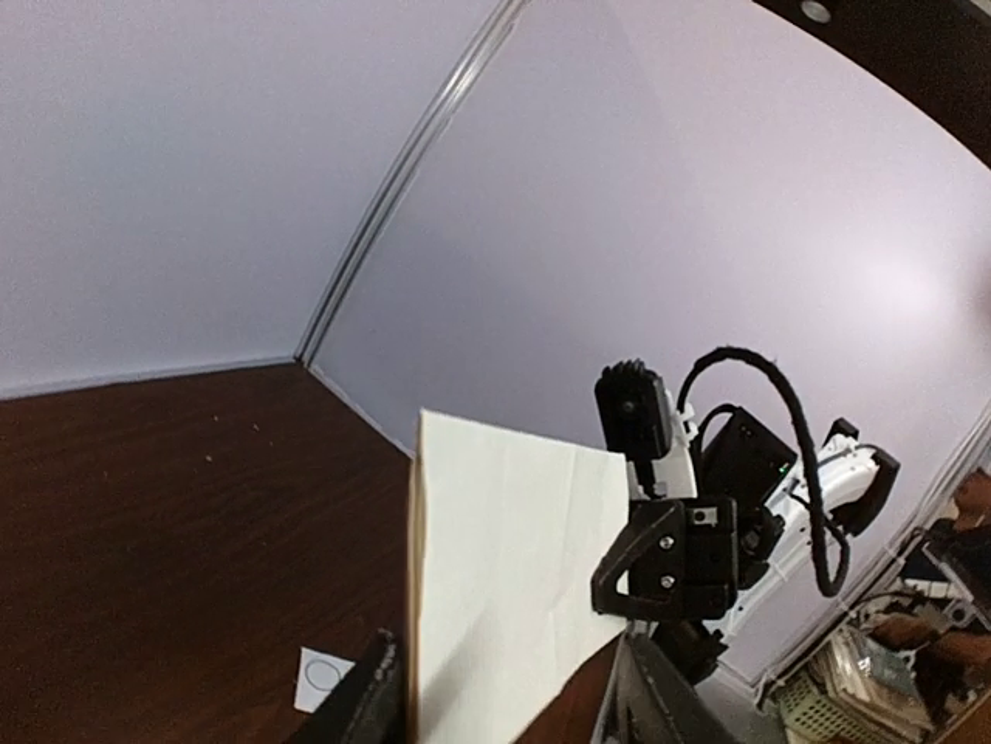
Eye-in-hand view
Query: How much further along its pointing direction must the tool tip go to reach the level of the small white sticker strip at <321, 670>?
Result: Still 7.6 inches.
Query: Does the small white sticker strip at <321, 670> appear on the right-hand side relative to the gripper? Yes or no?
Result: no
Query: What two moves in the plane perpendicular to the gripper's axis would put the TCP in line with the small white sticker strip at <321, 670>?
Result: You'd move 6.7 inches to the left and 11.9 inches down.
